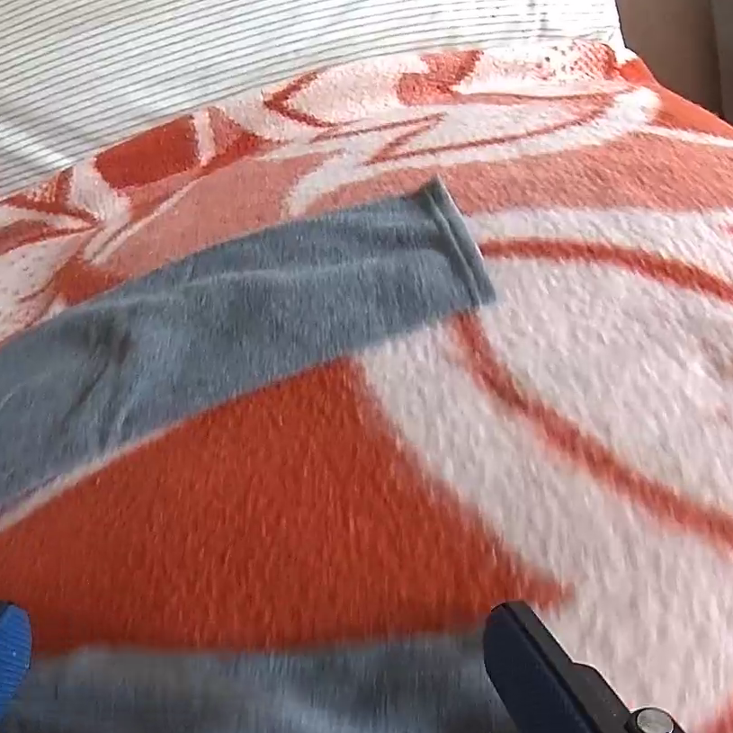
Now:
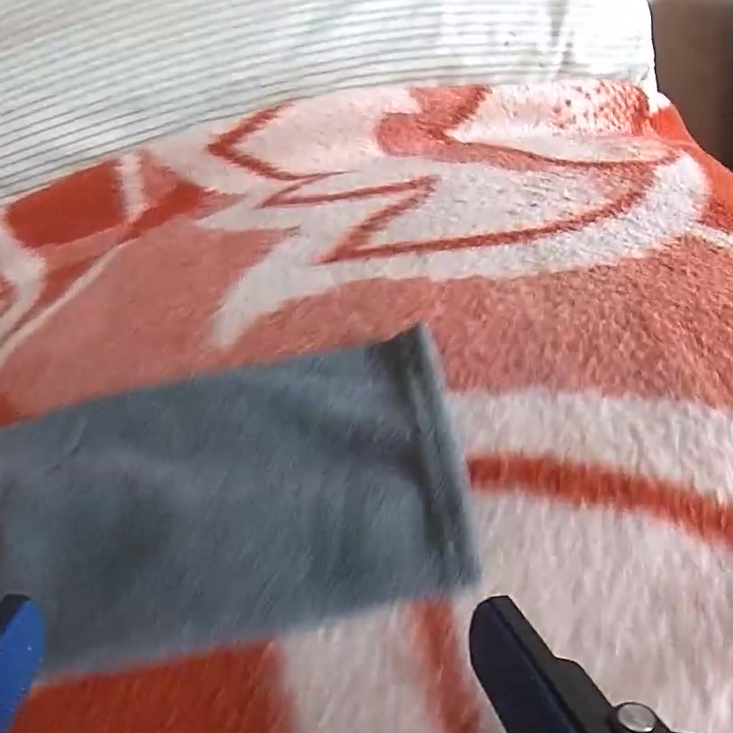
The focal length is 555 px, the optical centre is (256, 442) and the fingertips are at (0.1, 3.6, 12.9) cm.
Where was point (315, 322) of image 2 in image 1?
[360, 193]
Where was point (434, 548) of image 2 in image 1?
[461, 281]
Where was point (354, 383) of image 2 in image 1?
[395, 212]
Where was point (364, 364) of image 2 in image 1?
[400, 203]
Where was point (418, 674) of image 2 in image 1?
[463, 361]
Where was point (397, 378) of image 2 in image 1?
[424, 207]
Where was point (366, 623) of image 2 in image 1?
[421, 336]
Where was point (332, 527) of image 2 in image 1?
[388, 281]
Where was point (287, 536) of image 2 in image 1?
[357, 289]
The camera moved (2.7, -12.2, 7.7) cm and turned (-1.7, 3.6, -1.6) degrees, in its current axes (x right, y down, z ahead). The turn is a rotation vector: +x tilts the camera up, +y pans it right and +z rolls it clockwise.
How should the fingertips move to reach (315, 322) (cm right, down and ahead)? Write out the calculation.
In image 1: (360, 193)
Lens distortion: too large to triangulate
Estimated depth ≈ 28.0 cm
Right of the camera = (x - centre x) × depth / focal length = (315 - 256) × 28.0 / 555 = 3.0 cm
Down from the camera = (y - centre y) × depth / focal length = (322 - 442) × 28.0 / 555 = -6.1 cm
Offset = (right, down, depth) - fingertips = (3.0, -6.1, 28.0) - (0.1, 3.6, 12.9) = (2.9, -9.7, 15.1) cm
Would the fingertips close on that exact spot? no
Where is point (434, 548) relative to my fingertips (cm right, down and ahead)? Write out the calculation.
In image 1: (461, 281)
Lens distortion: too large to triangulate
Estimated depth ≈ 18.4 cm
Right of the camera ≈ 6.2 cm
Down from the camera ≈ 3.7 cm
Offset = (right, down, depth) - fingertips = (6.2, 3.7, 18.4) - (0.1, 3.6, 12.9) = (6.1, 0.1, 5.5) cm
Would the fingertips close on that exact spot? no
